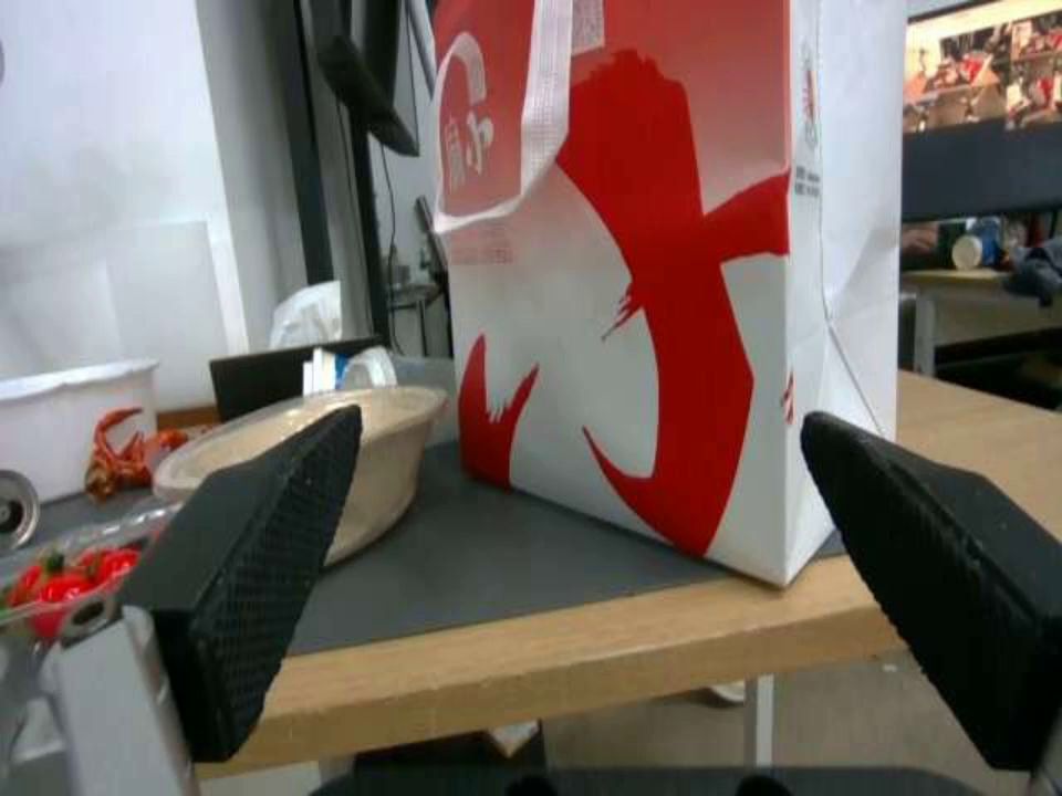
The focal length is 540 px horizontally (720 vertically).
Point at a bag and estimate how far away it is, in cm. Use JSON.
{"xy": [669, 200], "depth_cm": 26.4}
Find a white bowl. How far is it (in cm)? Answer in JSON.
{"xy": [241, 438], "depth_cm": 38.3}
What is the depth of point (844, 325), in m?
0.270
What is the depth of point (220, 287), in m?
0.801
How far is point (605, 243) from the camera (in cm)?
29.7
